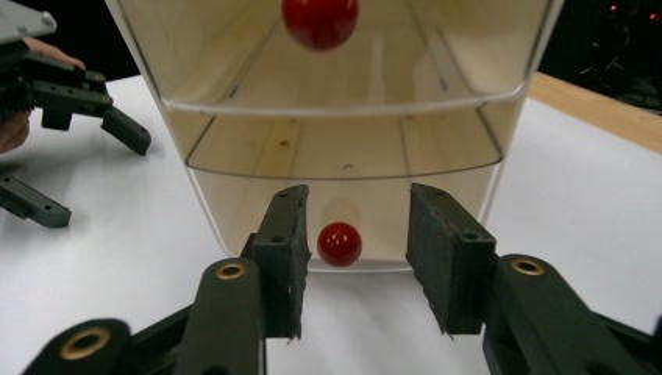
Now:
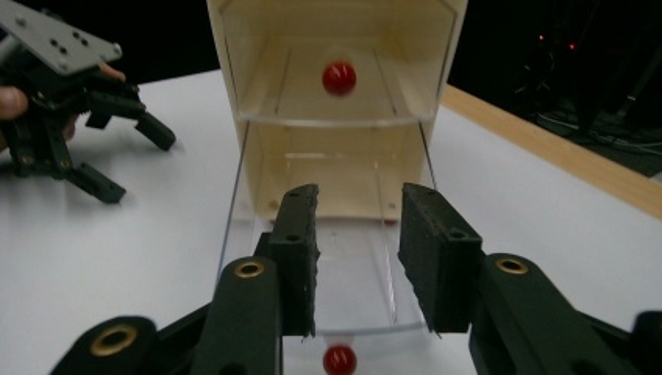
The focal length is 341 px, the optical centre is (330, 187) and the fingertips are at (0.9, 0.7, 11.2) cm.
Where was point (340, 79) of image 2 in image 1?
[314, 9]
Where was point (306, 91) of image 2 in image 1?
[293, 66]
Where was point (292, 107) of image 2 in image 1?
[266, 89]
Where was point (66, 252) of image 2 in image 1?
out of view
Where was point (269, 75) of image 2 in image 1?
[240, 42]
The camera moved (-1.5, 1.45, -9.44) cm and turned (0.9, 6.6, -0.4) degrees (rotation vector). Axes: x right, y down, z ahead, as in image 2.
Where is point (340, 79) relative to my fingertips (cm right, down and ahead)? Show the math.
In image 1: (314, 9)
Lens distortion: small
Without the rotation = (314, 9) rotated by (-0.9, -6.6, 0.4) degrees = (276, 13)
Parallax in y = 13 - 79 = -66 px
Pixels from centre = 13 - 187 = -174 px
Depth = (focal length * move down - pixels from centre * move ahead) / parallax = (341 * 1.45 - (-174) * (-9.44)) / (-66) = (494.45 - 1642.56) / (-66) = -1148.11 / (-66) = 17.4 cm
Right of the camera = (x - centre x) * depth / focal length = (340 - 330) * 17.4 / 341 = 0.5 cm
Down from the camera = (y - centre y) * depth / focal length = (79 - 187) * 17.4 / 341 = -5.5 cm
From the fingertips = (right, down, depth) - fingertips = (0.5, -5.5, 17.4) - (0.9, 0.7, 11.2) = (-0.4, -6.2, 6.2) cm
Between the fingers? no
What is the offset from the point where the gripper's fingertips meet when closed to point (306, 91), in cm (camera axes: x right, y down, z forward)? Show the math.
In image 1: (293, 66)
Lens distortion: small
Without the rotation = (293, 66) rotated by (-0.9, -6.6, 0.4) degrees = (254, 69)
Parallax in x = 254 - 306 = -52 px
Pixels from centre = 254 - 330 = -76 px
Depth = (focal length * move right - pixels from centre * move ahead) / parallax = (341 * (-1.5) - (-76) * (-9.44)) / (-52) = (-511.5 - 717.44) / (-52) = -1228.94 / (-52) = 23.6 cm
Right of the camera = (x - centre x) * depth / focal length = (306 - 330) * 23.6 / 341 = -1.7 cm
Down from the camera = (y - centre y) * depth / focal length = (91 - 187) * 23.6 / 341 = -6.6 cm
From the fingertips = (right, down, depth) - fingertips = (-1.7, -6.6, 23.6) - (0.9, 0.7, 11.2) = (-2.6, -7.3, 12.4) cm
Between the fingers? no
